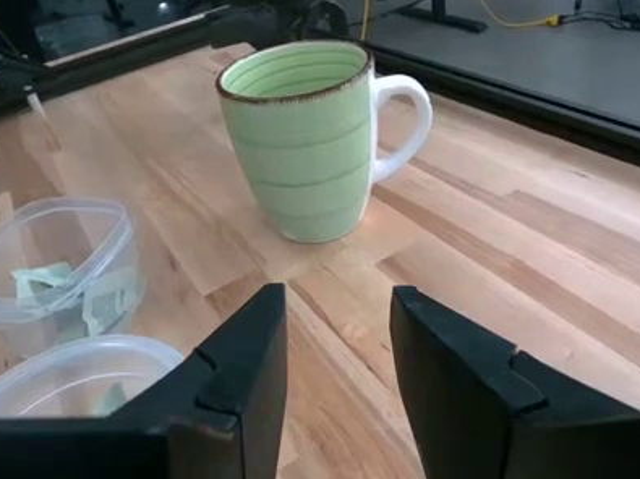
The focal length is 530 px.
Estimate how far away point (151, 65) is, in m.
0.69
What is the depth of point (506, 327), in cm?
25.0
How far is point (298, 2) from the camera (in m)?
0.49
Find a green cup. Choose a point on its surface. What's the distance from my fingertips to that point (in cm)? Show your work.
Where the fingertips would meet: pixel (347, 305), depth ≈ 10.9 cm
Green cup: pixel (316, 183), depth ≈ 29.9 cm
Forward = object depth - fingertip depth = 29.9 - 10.9 = 19.0 cm
Right of the fingertips ≈ 0.1 cm
Down from the fingertips ≈ -3.7 cm
Total distance = √(forward² + right² + down²) = √(19.0² + 0.1² + (-3.7)²) = 19.4 cm
